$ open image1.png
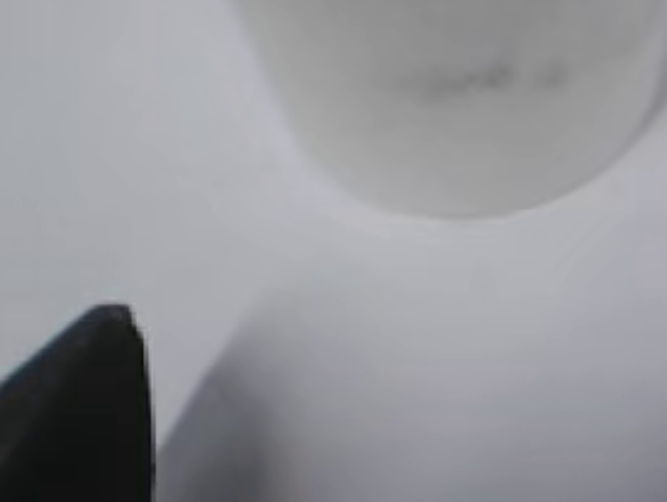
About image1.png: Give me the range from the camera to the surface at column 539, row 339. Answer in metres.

Roughly 0.142 metres.

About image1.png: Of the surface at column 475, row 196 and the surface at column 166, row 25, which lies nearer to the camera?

The surface at column 475, row 196.

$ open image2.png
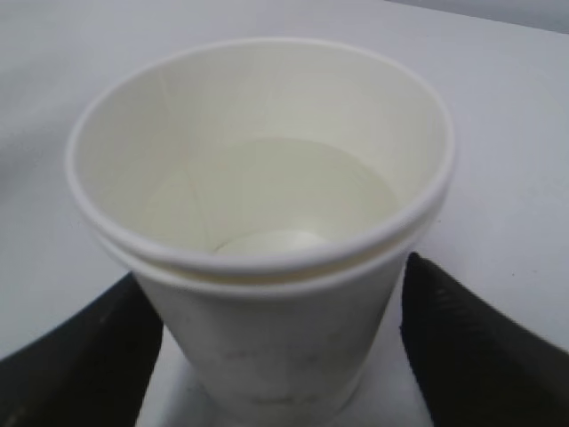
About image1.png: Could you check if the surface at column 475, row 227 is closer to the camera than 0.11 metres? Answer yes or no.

No.

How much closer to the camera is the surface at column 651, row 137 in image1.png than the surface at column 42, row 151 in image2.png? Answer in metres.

0.077 metres.

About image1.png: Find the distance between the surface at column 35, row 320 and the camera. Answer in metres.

Roughly 0.157 metres.

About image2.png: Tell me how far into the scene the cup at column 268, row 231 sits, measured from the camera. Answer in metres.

Roughly 0.158 metres.

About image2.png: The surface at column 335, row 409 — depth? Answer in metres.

Roughly 0.123 metres.

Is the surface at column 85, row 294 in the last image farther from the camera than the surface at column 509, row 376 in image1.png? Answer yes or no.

Yes.

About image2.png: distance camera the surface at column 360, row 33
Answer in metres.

Roughly 0.337 metres.

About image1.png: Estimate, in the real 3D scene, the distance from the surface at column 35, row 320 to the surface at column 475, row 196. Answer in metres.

Roughly 0.057 metres.

